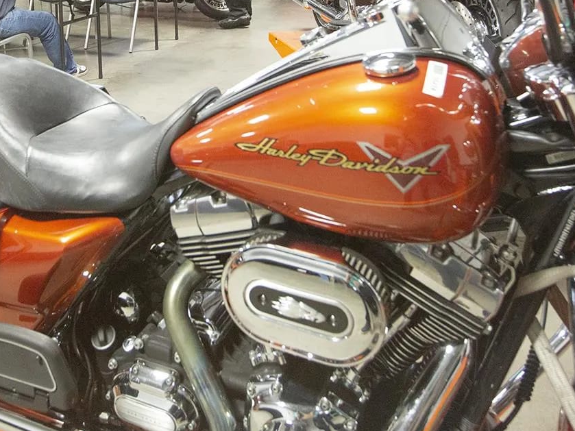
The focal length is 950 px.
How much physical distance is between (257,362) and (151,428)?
24 centimetres

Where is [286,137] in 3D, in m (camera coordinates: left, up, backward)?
(0.00, 0.11, -1.28)

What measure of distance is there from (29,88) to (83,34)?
5976 millimetres

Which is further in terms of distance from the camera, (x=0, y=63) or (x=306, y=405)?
(x=0, y=63)

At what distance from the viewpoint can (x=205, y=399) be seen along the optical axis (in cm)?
153

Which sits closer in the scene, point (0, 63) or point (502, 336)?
point (502, 336)

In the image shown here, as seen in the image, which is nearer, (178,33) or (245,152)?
(245,152)

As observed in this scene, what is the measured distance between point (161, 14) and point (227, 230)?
7.38 metres

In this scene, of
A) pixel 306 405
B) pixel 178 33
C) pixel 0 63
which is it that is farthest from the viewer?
pixel 178 33

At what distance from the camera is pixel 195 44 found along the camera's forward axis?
688cm

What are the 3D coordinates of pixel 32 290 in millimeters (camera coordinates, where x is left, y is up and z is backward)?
(441, -130, -1602)

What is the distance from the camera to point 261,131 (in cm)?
130

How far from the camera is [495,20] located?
4.80 m

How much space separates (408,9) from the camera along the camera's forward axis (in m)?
1.43

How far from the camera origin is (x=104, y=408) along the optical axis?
1.71 meters

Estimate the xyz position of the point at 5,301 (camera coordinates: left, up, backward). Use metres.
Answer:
(0.50, -0.15, -1.64)

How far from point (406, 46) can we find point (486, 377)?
1.70 feet

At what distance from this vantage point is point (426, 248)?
4.32ft

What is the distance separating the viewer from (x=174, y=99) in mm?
5146

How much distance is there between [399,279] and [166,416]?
1.65 feet

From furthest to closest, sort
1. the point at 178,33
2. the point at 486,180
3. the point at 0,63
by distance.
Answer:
the point at 178,33 → the point at 0,63 → the point at 486,180

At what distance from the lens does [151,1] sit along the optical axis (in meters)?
8.91

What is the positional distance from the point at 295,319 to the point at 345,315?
0.07 metres
